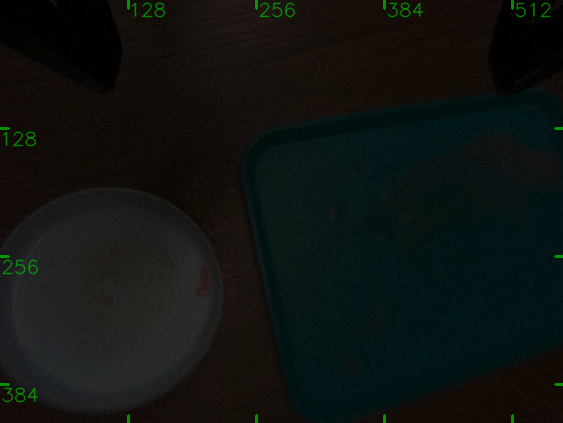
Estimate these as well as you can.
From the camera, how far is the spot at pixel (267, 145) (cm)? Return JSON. {"result_cm": 40.1}
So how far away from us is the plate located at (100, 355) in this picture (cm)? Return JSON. {"result_cm": 35.4}
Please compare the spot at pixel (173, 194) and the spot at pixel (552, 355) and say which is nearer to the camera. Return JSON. {"result": "spot at pixel (173, 194)"}
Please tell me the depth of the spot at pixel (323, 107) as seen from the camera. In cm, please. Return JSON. {"result_cm": 41.9}
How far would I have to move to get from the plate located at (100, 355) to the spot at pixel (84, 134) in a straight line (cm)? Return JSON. {"result_cm": 20.3}
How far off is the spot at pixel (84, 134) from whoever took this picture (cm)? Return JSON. {"result_cm": 37.6}
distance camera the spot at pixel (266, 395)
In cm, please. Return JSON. {"result_cm": 38.6}
